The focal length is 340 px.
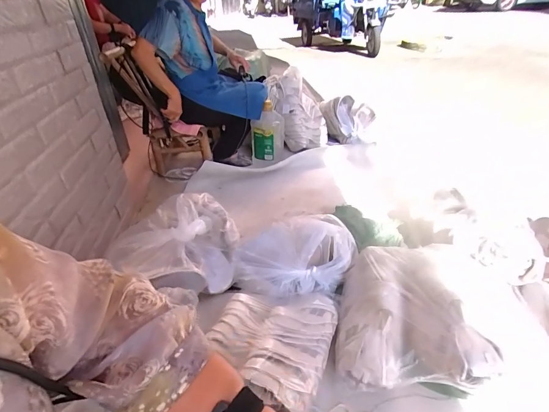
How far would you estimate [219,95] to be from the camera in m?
1.624

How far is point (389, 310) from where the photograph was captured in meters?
0.780

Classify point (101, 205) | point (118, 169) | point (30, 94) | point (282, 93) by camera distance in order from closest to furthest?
point (30, 94) → point (101, 205) → point (118, 169) → point (282, 93)

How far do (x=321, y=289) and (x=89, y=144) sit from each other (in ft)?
2.786

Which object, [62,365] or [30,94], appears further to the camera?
[30,94]

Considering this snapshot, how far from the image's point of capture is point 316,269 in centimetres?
89.4

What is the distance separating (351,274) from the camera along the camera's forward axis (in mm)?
963

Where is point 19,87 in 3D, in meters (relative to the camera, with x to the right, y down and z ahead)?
(-0.584, -0.271, 0.779)

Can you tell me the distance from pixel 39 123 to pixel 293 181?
41.83 inches

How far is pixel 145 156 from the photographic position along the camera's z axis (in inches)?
82.28

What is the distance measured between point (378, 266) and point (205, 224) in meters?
0.464

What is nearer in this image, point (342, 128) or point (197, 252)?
point (197, 252)

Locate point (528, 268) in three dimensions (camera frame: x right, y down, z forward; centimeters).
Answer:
(65.1, 16.1, 87.1)

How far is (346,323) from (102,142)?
0.977m

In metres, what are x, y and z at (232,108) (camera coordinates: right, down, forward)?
(-0.207, -0.474, 1.651)

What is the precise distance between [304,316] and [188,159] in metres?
1.317

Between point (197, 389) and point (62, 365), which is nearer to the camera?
point (62, 365)

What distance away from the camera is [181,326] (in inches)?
10.50

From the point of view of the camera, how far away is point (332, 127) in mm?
1950

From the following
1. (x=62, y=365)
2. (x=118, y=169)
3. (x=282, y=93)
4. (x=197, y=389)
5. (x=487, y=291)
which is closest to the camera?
(x=62, y=365)

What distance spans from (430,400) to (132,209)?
130.0cm

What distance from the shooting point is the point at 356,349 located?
0.781 m

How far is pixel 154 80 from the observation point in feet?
4.734
